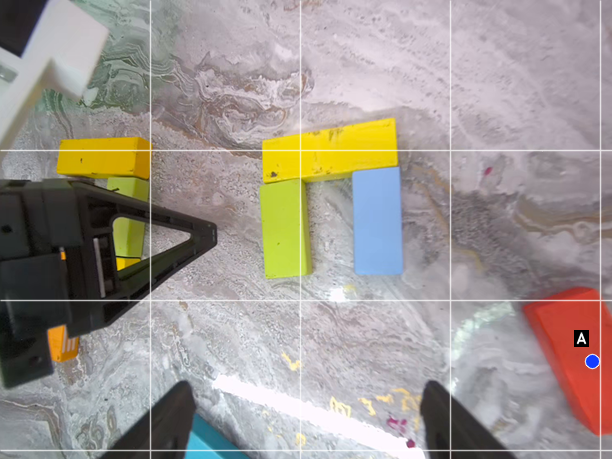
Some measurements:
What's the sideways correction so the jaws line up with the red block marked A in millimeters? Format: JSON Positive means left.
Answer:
{"left_mm": -141}
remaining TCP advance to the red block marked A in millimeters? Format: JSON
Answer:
{"result_mm": 35}
